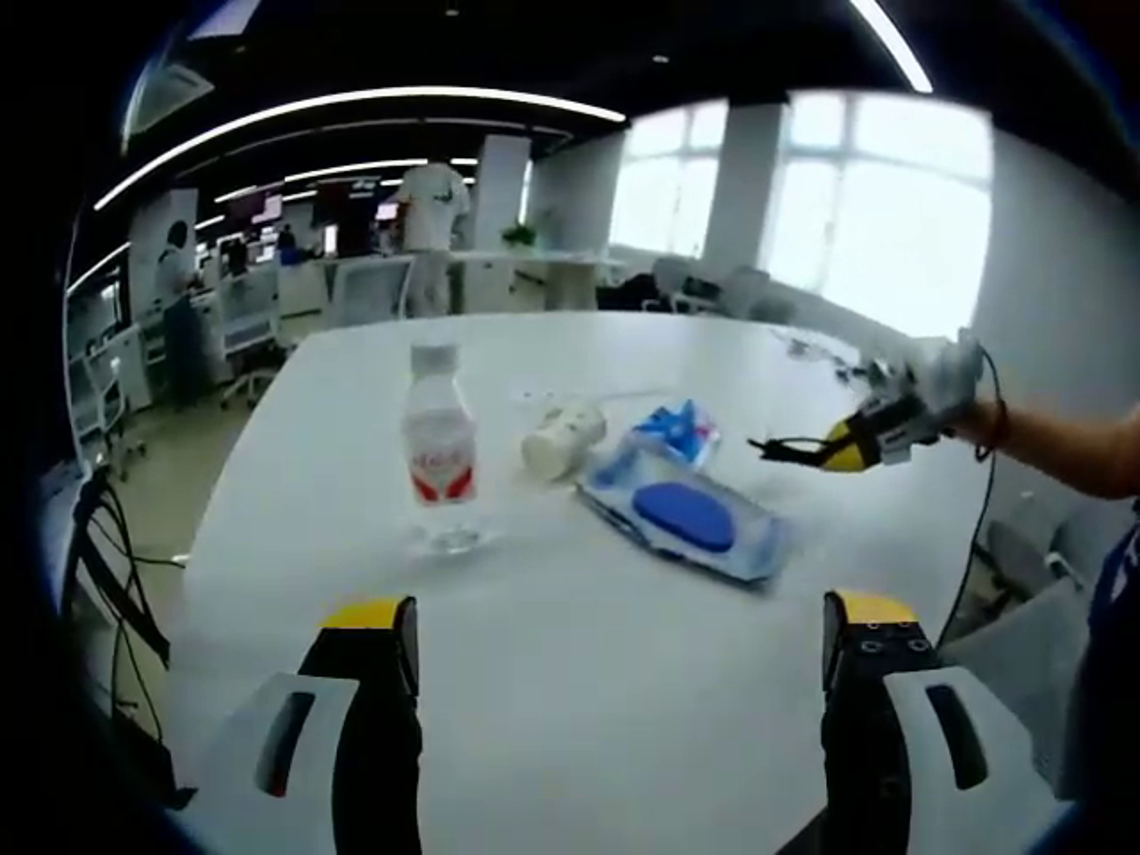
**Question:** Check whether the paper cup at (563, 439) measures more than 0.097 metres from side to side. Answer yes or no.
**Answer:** no

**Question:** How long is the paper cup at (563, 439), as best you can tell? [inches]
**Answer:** 4.1

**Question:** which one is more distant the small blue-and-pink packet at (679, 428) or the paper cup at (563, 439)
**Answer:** small blue-and-pink packet

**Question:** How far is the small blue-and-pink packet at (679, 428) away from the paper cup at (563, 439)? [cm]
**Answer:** 18.2

